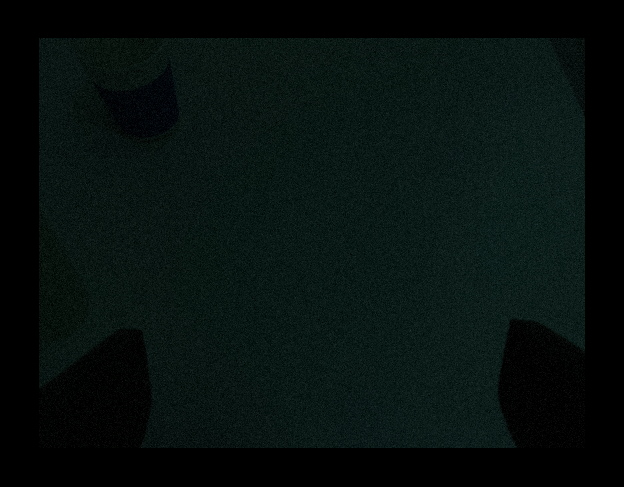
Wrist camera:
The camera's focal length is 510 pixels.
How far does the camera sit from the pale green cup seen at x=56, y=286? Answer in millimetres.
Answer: Looks like 342 mm.
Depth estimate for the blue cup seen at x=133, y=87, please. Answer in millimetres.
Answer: The depth is 426 mm.
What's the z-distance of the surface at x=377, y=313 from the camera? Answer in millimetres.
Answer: Around 377 mm.
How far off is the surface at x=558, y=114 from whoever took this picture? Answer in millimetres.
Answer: I'd say 499 mm.
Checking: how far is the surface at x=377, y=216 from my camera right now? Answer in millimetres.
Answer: The depth is 431 mm.
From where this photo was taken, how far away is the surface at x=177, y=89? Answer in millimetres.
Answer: Roughly 533 mm.
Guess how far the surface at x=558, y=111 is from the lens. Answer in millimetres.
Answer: The surface at x=558, y=111 sits about 501 mm away.
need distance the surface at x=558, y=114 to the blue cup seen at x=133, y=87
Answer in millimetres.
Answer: roughly 391 mm
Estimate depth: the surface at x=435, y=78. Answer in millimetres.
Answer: I'd estimate 536 mm.
